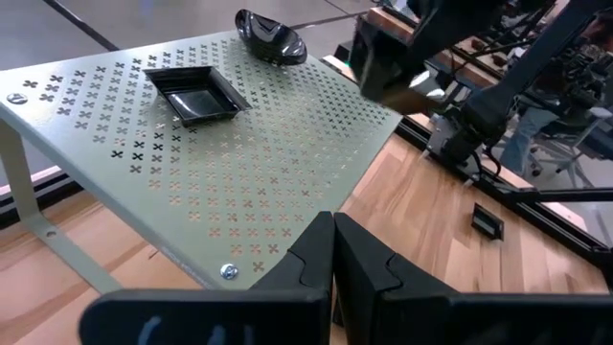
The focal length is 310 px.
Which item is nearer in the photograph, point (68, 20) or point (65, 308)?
point (65, 308)

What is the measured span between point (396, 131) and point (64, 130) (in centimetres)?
59.3

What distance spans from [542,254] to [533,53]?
0.361m

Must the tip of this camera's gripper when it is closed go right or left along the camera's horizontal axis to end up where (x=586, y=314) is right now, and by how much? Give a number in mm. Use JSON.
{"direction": "right", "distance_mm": 23}

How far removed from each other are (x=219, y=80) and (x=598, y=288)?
0.730 m

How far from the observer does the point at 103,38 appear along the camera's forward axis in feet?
5.948

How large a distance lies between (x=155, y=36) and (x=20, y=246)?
2157mm

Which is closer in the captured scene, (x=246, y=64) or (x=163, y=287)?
(x=163, y=287)

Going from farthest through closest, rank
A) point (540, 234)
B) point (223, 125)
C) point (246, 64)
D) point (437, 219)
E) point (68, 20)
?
1. point (68, 20)
2. point (540, 234)
3. point (437, 219)
4. point (246, 64)
5. point (223, 125)

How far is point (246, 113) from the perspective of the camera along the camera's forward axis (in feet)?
0.874

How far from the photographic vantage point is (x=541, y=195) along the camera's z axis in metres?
0.598

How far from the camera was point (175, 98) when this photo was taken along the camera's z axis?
23.9 cm

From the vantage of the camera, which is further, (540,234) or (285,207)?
(540,234)

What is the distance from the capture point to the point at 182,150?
8.28 inches

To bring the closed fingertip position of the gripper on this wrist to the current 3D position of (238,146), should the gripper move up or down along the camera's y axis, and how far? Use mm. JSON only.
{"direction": "up", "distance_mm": 41}

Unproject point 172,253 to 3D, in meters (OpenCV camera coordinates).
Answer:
(-0.072, 0.041, 0.163)

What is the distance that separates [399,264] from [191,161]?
172 mm

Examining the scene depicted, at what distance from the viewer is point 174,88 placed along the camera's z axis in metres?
0.245

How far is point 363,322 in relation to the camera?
0.229 feet

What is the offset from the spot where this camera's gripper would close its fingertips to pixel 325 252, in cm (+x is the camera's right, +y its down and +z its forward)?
(-0.6, -0.1, -3.6)

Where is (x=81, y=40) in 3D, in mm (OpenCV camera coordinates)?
(-1283, -761, 1736)

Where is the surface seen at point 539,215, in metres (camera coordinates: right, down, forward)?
(0.475, 0.082, 0.633)

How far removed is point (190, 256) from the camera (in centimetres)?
16.2

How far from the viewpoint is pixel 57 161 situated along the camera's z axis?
0.178m

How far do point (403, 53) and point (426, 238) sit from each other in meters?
0.294

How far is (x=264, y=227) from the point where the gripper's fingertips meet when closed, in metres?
0.092

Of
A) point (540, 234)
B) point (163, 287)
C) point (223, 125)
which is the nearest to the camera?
point (223, 125)
